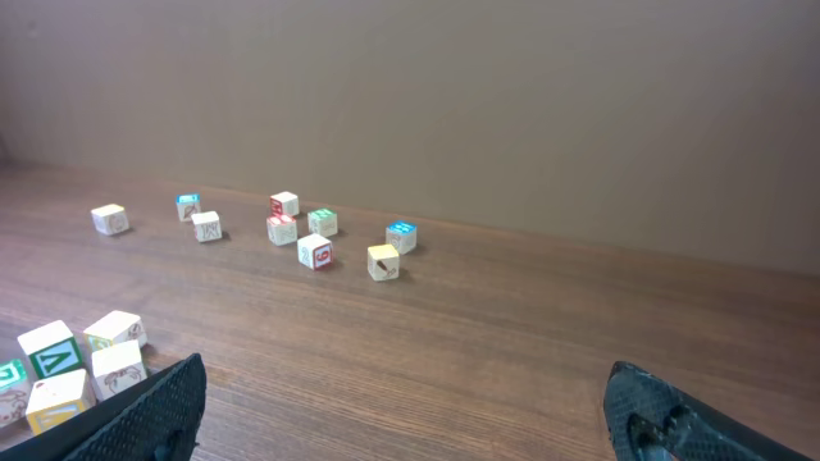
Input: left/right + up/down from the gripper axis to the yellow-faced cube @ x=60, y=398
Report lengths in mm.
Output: left 234 millimetres, down 149 millimetres
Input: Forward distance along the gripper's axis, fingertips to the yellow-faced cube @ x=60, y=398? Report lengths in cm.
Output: about 13.2 centimetres
